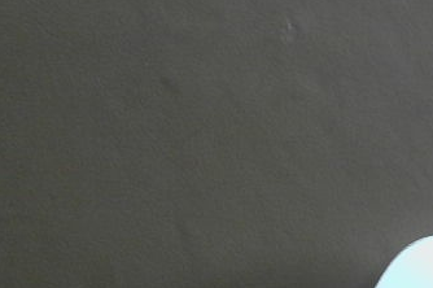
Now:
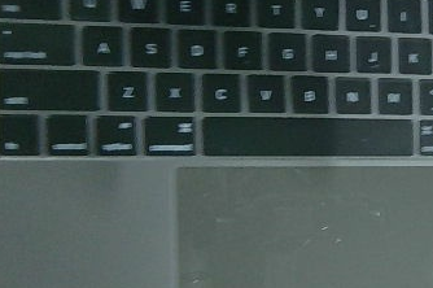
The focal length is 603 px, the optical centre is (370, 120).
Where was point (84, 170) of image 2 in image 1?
out of view
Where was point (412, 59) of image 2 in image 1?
out of view
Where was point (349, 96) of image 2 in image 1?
out of view
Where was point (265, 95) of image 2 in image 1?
out of view
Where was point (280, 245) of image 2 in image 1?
out of view
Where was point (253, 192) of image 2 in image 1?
out of view
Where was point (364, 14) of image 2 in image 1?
out of view
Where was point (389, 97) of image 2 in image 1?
out of view
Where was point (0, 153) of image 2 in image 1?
out of view
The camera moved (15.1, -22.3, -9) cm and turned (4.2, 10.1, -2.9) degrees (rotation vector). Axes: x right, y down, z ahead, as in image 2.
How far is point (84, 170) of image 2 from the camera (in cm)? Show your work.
Same point in image 1: out of view, so can't triangulate
Depth ≈ 25.2 cm
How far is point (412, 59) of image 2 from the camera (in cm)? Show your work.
Same point in image 1: out of view, so can't triangulate
Depth ≈ 27.8 cm
